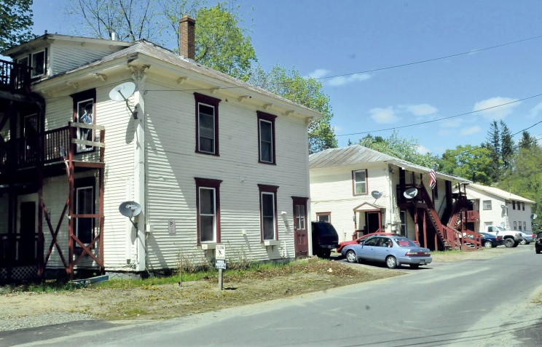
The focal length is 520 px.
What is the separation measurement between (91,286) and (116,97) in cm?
583

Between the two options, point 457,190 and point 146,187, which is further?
point 457,190

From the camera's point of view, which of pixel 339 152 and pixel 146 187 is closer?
pixel 146 187

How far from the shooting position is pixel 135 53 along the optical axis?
16.4 meters

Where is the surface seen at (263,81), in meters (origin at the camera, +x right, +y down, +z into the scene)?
(-0.74, -8.93, 51.00)

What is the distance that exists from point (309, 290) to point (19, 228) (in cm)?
1177

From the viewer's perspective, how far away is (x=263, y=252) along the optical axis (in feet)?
71.4

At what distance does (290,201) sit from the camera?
77.6ft

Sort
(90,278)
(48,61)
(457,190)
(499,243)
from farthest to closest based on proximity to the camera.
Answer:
(457,190) > (499,243) > (48,61) > (90,278)

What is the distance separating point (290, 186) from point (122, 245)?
919 cm

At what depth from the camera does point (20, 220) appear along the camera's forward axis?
20.3 metres

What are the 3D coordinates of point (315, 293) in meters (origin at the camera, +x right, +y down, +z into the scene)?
(1.28, 3.49, 15.22)

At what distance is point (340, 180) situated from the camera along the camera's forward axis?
36.5 meters

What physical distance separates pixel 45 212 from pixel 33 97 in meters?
4.76

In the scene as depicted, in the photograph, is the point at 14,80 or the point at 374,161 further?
the point at 374,161

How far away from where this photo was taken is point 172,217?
58.2 feet

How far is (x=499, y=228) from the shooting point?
48906mm

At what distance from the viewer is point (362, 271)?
21156mm

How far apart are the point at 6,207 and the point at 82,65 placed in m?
6.43

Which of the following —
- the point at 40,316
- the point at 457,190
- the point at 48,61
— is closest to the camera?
the point at 40,316

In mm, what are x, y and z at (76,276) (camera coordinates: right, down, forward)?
(-6555, 3480, 17625)

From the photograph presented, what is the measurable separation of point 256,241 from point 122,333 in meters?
12.2

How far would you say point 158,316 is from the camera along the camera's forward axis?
11484 millimetres
